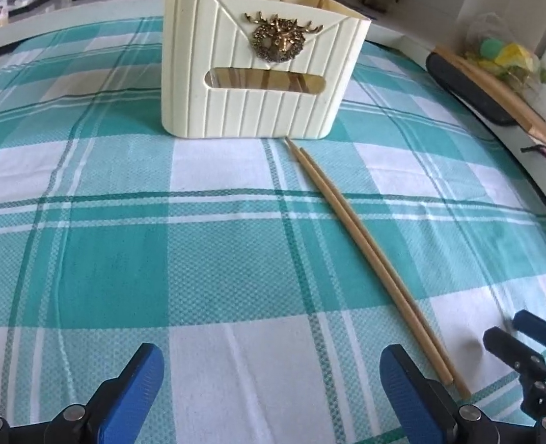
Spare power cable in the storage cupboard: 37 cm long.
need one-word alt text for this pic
Chopsticks
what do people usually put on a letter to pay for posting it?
A postage stamp
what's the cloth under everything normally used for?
It's used to cover and protect a table.
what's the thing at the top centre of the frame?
It's a cream ribbed container with a slot and a metal ornament on the front.
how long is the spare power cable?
37 cm
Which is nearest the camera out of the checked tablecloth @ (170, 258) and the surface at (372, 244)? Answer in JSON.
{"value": "checked tablecloth @ (170, 258)"}
